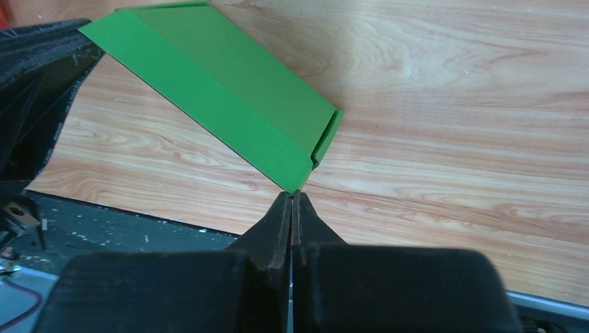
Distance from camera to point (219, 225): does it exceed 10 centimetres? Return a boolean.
True
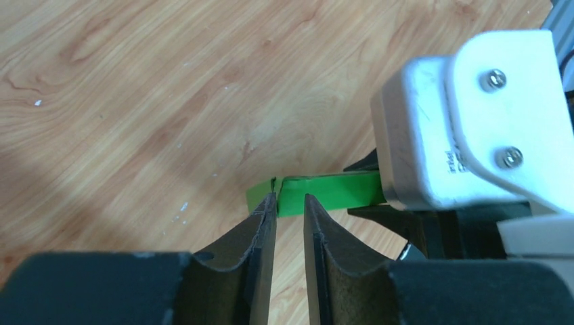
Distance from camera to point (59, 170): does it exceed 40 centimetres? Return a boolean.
False
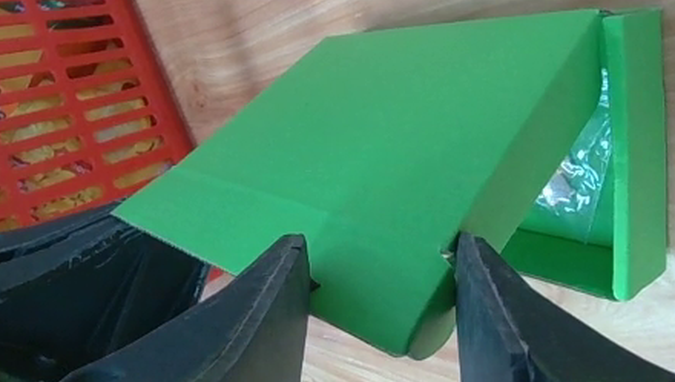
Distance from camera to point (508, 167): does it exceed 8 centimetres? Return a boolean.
True
